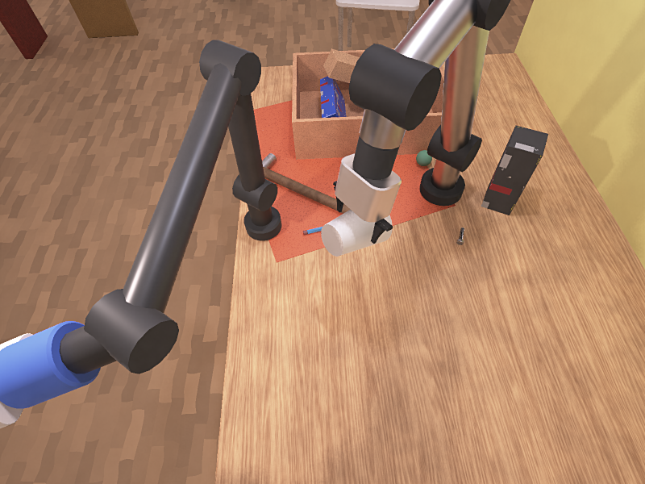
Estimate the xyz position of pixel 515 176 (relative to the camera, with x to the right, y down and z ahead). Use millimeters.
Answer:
(404, -138, 840)

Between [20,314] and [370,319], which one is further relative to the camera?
[20,314]

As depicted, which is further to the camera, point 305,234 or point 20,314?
point 20,314

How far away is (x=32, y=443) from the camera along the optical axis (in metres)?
1.353

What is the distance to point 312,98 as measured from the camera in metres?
1.199

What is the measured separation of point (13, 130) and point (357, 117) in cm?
232.4

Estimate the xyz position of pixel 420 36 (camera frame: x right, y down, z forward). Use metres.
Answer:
(0.118, -0.246, 0.482)

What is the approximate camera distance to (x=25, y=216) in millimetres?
1930

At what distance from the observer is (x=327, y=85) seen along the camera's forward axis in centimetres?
108.0

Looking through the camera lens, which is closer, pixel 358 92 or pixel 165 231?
pixel 165 231

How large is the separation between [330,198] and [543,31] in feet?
2.688

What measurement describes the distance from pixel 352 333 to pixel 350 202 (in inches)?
11.56

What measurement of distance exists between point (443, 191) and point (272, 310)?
474 millimetres

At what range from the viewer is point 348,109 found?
1.163 metres

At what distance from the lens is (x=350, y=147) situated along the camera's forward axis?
1.026 metres

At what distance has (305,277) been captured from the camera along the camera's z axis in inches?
33.45

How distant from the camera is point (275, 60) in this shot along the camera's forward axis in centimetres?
263.9
